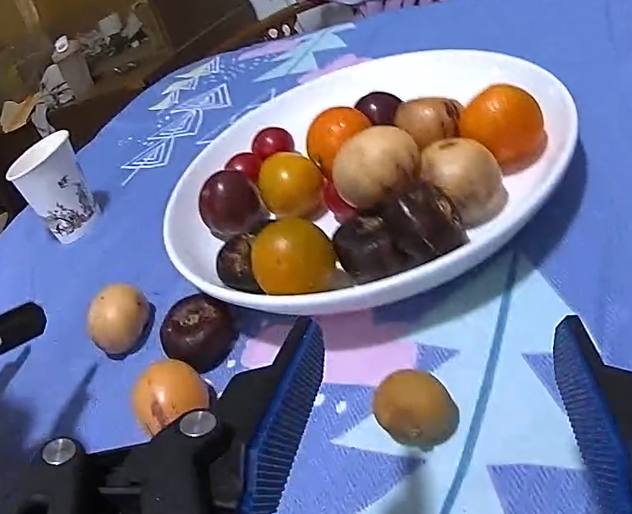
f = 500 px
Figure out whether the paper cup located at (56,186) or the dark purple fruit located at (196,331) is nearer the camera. The dark purple fruit
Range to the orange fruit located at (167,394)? 21.1 centimeters
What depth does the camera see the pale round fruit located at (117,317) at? 27.4 centimeters
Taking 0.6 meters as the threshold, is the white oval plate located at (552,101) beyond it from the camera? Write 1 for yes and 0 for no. 0
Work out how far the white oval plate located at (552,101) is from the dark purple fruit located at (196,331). 23.2 centimeters
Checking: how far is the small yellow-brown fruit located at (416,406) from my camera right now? 16.9 centimeters
